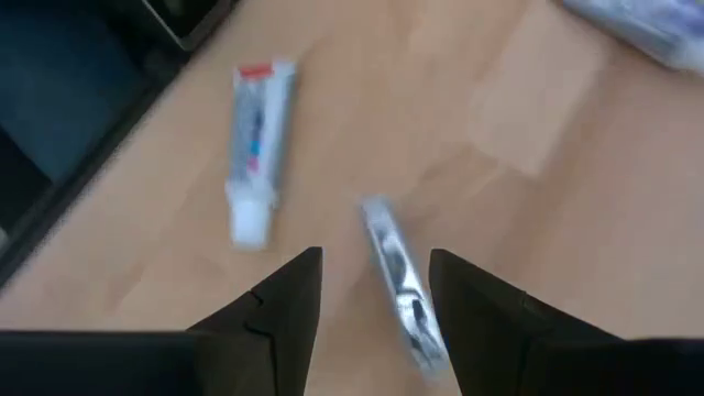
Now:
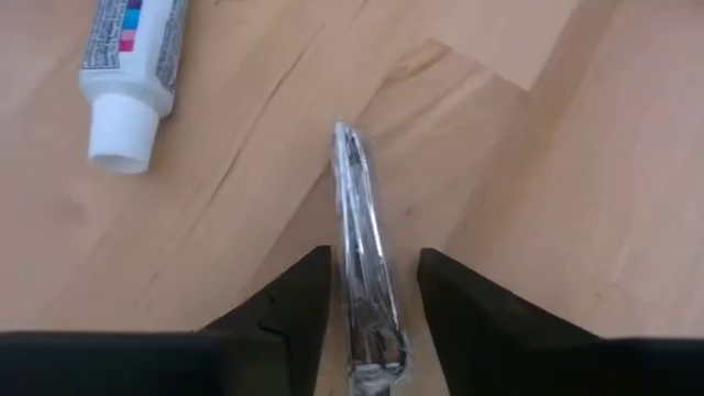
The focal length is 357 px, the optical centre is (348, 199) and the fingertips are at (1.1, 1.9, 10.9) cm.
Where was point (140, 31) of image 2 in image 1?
[261, 157]
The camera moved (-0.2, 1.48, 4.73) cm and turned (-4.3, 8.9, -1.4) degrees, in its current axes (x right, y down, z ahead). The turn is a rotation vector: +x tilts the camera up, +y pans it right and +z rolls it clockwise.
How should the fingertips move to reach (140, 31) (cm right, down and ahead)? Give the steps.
Match in image 1: (261, 157)
Lens distortion: small
With the camera's turn undone = (261, 157) rotated by (4.3, -8.9, 1.4) degrees = (199, 124)
Parallax in y = 124 - 31 = 93 px
Pixels from centre = 124 - 199 = -75 px
Depth = (focal length * move down - pixels from centre * move ahead) / parallax = (357 * 1.48 - (-75) * 4.73) / 93 = (528.36 - (-354.75)) / 93 = 883.11 / 93 = 9.5 cm
Right of the camera = (x - centre x) * depth / focal length = (140 - 348) * 9.5 / 357 = -5.5 cm
Down from the camera = (y - centre y) * depth / focal length = (31 - 199) * 9.5 / 357 = -4.5 cm
From the fingertips = (right, down, depth) - fingertips = (-5.5, -4.5, 9.5) - (1.1, 1.9, 10.9) = (-6.6, -6.4, -1.4) cm
Between the fingers? no
